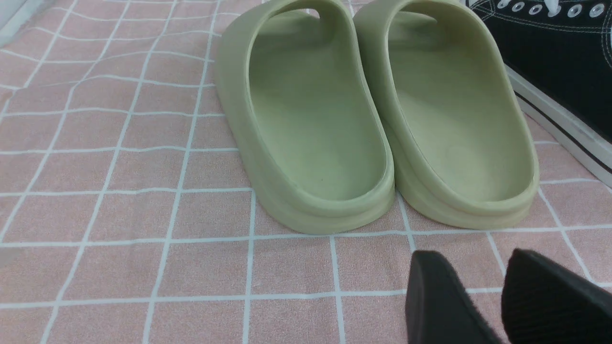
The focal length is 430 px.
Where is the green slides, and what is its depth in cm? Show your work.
Location: (311, 133)
Opposite edges: (234, 137), (371, 97)
Size in pixels = √((371 - 234)² + (137 - 97)²) = 143 px
Physical size ≈ 9.6 cm
Depth = focal length × physical size / size in pixels = 430 × 9.6 / 143 = 28.9 cm
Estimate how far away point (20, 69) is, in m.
0.367
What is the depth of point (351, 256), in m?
0.249
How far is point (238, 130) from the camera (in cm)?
28.9
